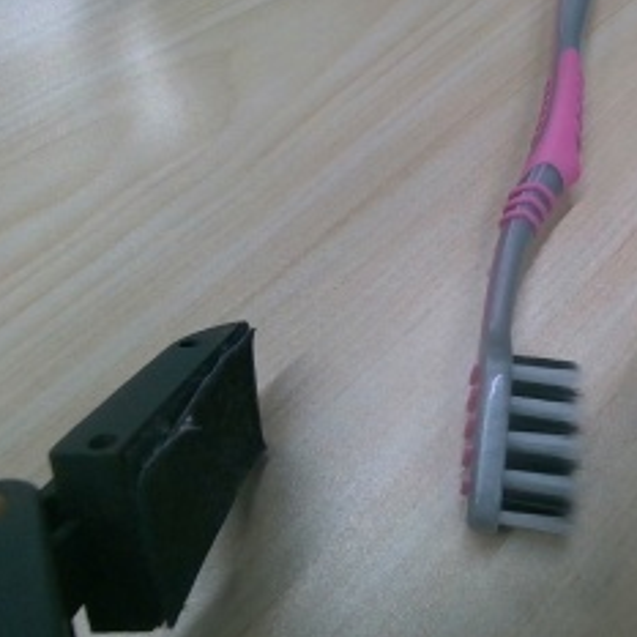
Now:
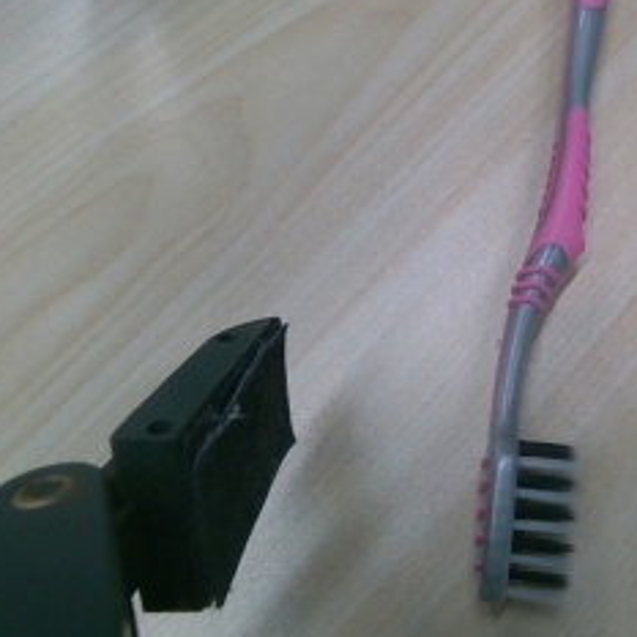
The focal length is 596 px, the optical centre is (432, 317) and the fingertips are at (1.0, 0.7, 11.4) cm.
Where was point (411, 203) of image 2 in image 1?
[398, 143]
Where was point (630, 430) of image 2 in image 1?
out of view
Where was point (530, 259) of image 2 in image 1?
[523, 179]
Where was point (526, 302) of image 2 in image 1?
[519, 216]
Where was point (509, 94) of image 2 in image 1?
[500, 53]
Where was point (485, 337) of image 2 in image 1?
[475, 263]
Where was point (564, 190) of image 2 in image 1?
[558, 116]
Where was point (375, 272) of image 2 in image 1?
[359, 203]
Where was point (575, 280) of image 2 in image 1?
[572, 211]
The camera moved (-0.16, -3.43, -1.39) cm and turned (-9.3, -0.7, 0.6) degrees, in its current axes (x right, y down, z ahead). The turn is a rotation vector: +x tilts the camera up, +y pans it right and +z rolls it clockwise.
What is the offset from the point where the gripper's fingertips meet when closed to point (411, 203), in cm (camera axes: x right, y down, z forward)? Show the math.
In image 1: (398, 143)
Lens distortion: small
Corrected for the turn = (398, 143) rotated by (9.3, 0.7, -0.6) degrees = (401, 32)
Parallax in y = 32 - 203 = -171 px
Pixels from centre = 32 - 317 = -285 px
Depth = (focal length * move down - pixels from centre * move ahead) / parallax = (596 * (-3.43) - (-285) * (-1.39)) / (-171) = (-2044.28 - 396.15) / (-171) = -2440.43 / (-171) = 14.3 cm
Right of the camera = (x - centre x) * depth / focal length = (411 - 432) * 14.3 / 596 = -0.5 cm
Down from the camera = (y - centre y) * depth / focal length = (203 - 317) * 14.3 / 596 = -2.7 cm
Offset = (right, down, depth) - fingertips = (-0.5, -2.7, 14.3) - (1.0, 0.7, 11.4) = (-1.5, -3.4, 2.9) cm
Between the fingers? no
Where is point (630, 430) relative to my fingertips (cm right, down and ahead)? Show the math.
In image 1: out of view, so can't triangulate
Depth by eye ≈ 12.3 cm
Right of the camera = (x - centre x) * depth / focal length = (630 - 432) * 12.3 / 596 = 4.1 cm
Down from the camera = (y - centre y) * depth / focal length = (430 - 317) * 12.3 / 596 = 2.3 cm
Offset = (right, down, depth) - fingertips = (4.1, 2.3, 12.3) - (1.0, 0.7, 11.4) = (3.1, 1.6, 0.9) cm
Between the fingers? no
